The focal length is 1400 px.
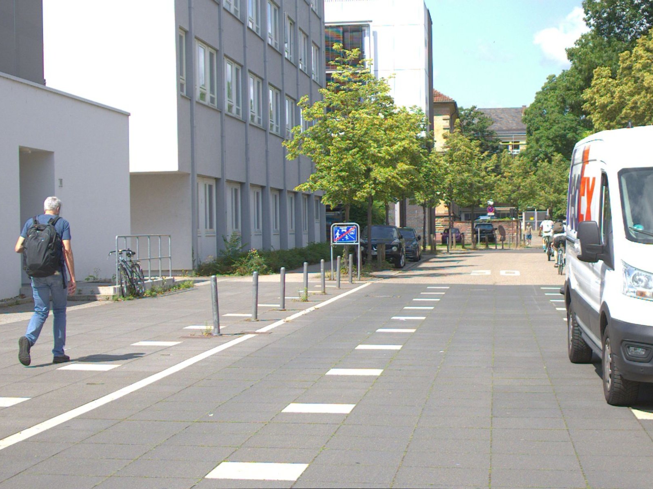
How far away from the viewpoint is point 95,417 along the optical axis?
35.2 ft

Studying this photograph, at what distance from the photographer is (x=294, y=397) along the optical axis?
12.2m

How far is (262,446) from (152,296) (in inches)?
749

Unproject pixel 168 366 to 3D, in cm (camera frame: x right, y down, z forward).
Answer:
(-167, 128, 1476)

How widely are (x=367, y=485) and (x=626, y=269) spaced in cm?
418

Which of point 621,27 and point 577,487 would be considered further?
point 621,27

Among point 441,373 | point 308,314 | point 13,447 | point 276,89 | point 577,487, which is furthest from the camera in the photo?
point 276,89

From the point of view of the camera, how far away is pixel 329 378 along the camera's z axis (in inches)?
540

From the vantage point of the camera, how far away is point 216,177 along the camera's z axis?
4517 centimetres

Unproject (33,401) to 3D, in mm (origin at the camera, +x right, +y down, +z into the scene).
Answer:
(-2468, 1312, 11758)

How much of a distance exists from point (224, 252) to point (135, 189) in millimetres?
6812

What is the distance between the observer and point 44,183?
99.2ft

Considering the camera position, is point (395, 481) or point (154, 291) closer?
point (395, 481)

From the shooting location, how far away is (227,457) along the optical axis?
9059mm

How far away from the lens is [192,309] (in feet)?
80.7

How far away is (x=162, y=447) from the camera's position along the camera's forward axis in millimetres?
9337

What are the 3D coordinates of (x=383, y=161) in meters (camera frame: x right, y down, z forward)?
(1.98, -2.87, 48.36)

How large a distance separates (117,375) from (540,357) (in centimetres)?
505

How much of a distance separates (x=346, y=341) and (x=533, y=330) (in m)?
3.42

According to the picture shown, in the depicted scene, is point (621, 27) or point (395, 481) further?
point (621, 27)

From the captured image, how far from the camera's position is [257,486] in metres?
8.04

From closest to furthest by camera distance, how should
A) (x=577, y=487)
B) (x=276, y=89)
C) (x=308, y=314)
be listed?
(x=577, y=487)
(x=308, y=314)
(x=276, y=89)

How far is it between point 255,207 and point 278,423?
41.2m
